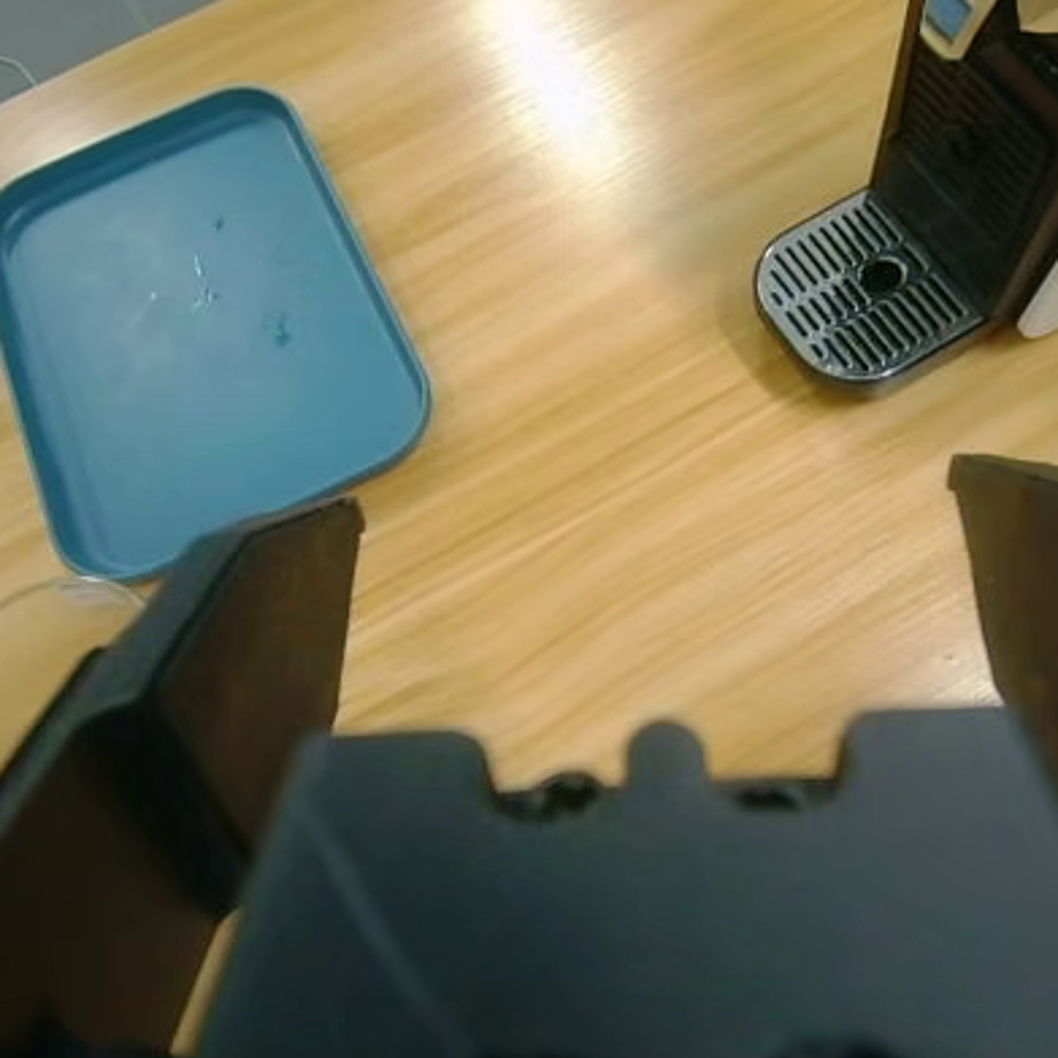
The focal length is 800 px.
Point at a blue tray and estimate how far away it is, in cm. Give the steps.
Pixel: (209, 361)
Edge pixels: (17, 407), (360, 251)
Size in pixels = sqrt((360 - 17)^2 + (407 - 251)^2) = 377 px
Physical size ≈ 16.8 cm
Distance = focal length * physical size / size in pixels = 800 * 16.8 / 377 = 35.6 cm
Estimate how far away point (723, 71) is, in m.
0.411
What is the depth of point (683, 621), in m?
0.323
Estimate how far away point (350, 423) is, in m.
0.356
